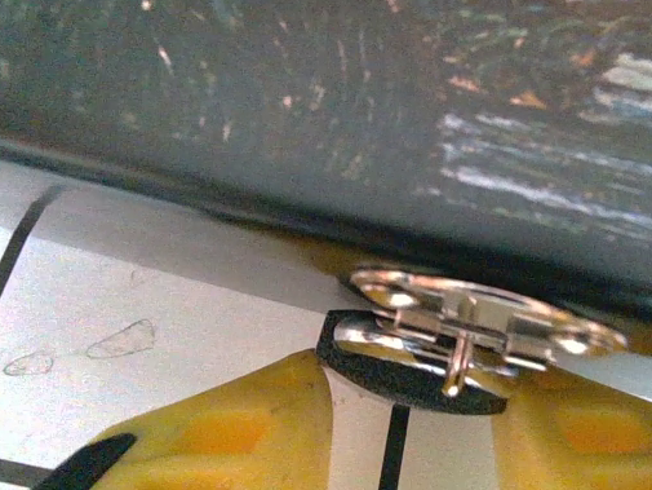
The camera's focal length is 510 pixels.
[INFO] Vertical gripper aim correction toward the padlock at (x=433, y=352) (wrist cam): up
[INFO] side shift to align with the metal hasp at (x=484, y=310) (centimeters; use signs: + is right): 0.9
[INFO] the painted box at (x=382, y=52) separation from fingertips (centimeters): 6.0
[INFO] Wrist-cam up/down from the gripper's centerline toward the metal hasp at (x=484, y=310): up
